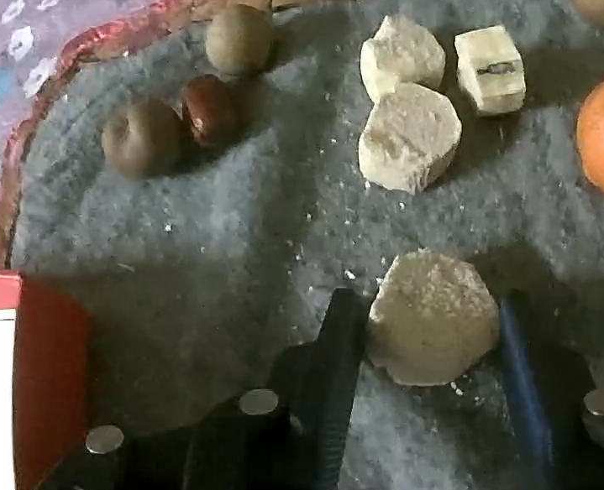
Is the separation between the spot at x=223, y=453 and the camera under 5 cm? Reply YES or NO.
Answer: NO
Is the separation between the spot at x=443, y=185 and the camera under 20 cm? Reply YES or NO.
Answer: YES
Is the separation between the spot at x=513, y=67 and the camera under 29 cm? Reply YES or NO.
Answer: YES
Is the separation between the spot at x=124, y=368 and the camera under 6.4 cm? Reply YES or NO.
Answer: NO
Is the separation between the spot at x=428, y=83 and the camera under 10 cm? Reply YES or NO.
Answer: NO
